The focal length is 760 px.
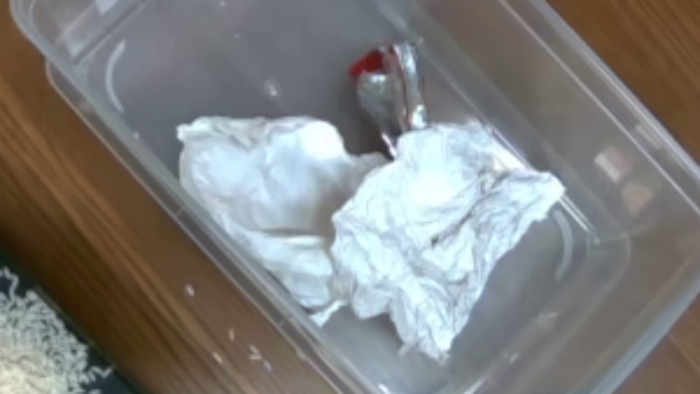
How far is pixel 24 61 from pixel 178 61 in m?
0.088

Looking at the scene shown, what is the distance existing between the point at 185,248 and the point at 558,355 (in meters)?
0.226

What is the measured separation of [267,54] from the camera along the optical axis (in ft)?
1.470

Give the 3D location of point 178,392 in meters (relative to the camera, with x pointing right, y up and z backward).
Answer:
(-0.096, -0.110, -0.409)

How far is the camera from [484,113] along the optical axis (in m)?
0.464

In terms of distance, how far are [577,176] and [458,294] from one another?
0.111 metres

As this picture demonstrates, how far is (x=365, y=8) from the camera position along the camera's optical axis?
465 mm

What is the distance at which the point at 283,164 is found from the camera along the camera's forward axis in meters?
0.421

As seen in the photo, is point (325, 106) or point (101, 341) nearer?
point (101, 341)

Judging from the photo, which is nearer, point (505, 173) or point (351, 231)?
point (351, 231)

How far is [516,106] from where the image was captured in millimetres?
453

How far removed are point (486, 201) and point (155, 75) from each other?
19.9 centimetres

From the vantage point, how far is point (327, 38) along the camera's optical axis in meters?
0.457

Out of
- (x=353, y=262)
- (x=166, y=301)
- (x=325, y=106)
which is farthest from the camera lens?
(x=325, y=106)

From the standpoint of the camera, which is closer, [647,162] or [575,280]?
[647,162]

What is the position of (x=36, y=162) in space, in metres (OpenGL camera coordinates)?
(-0.177, 0.020, -0.415)

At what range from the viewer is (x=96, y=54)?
426mm

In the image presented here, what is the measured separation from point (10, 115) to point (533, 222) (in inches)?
12.18

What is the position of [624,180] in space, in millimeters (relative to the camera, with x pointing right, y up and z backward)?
(142, 7, -416)

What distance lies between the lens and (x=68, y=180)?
1.368 feet

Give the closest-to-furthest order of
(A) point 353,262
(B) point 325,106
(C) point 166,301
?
(A) point 353,262 → (C) point 166,301 → (B) point 325,106

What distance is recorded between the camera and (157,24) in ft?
1.433
